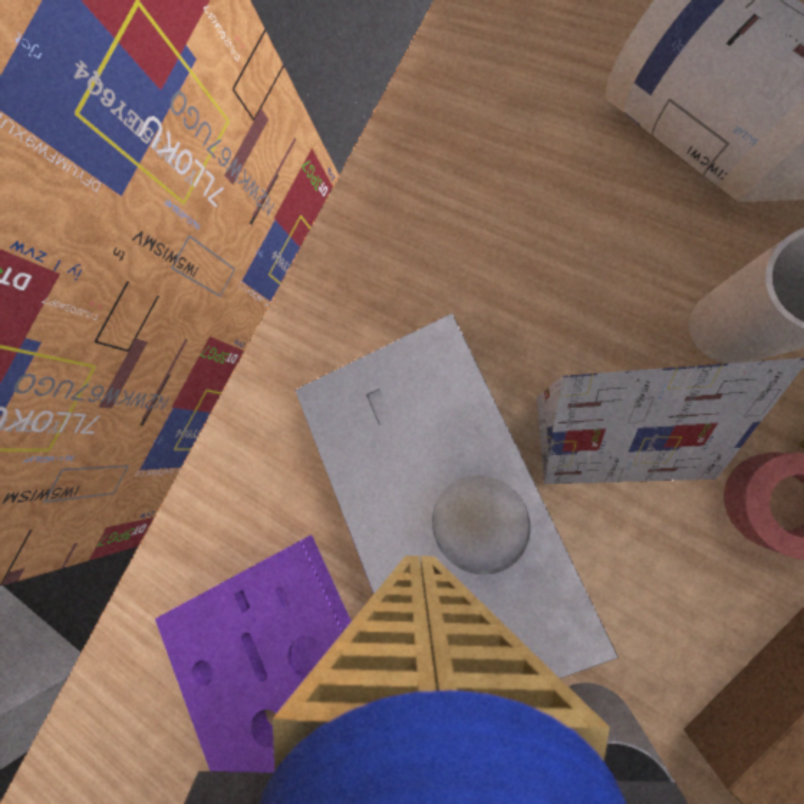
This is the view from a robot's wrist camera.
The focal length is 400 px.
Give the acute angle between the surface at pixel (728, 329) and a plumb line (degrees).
2
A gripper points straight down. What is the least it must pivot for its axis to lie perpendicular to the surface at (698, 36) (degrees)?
33
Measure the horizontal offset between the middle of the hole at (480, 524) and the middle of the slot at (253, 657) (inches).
6.5
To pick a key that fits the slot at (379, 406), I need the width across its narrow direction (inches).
0.4
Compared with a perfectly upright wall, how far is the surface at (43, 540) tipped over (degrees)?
0
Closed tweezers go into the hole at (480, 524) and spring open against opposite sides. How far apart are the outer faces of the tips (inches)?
2.1
